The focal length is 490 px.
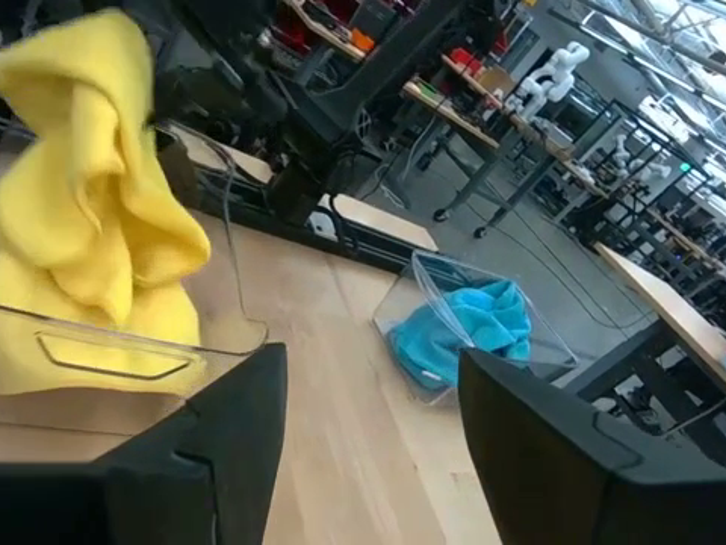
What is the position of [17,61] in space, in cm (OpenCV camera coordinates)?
(-18.1, -11.1, 24.3)

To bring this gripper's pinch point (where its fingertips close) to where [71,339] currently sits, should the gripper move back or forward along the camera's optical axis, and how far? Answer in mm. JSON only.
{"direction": "forward", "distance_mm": 127}

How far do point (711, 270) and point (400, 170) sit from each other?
116.28 inches

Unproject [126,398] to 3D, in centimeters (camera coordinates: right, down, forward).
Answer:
(-15.9, 8.5, 31.8)

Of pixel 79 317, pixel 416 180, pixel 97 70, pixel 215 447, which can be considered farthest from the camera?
pixel 416 180

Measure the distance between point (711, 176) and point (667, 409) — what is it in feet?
10.535

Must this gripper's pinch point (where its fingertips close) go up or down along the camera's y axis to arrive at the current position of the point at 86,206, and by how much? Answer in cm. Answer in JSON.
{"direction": "up", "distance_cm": 5.4}

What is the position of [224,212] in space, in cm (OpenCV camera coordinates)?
(-15.6, -6.7, 54.1)

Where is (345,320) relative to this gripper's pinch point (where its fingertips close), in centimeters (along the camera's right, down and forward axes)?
(-2.4, 3.5, 44.5)

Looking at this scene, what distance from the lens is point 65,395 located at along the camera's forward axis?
293mm

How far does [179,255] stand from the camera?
31.2cm

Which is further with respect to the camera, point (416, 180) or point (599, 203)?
point (599, 203)

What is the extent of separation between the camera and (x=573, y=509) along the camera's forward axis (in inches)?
2.60

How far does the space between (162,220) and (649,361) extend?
2.639m

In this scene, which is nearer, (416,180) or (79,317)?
(79,317)

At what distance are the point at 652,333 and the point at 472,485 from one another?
2083 millimetres

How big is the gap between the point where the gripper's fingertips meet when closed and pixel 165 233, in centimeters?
23.1

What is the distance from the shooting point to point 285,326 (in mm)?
479

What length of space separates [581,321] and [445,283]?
11.992ft

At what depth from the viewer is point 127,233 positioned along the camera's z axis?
0.289m

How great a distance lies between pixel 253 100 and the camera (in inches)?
13.37

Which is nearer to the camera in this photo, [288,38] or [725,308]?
[288,38]

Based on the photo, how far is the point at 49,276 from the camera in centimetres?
26.3

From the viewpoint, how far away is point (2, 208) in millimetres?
243

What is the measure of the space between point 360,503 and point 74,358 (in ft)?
0.801

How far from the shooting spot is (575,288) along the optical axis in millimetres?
4393

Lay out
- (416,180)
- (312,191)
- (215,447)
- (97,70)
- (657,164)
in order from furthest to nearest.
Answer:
(657,164), (416,180), (312,191), (97,70), (215,447)
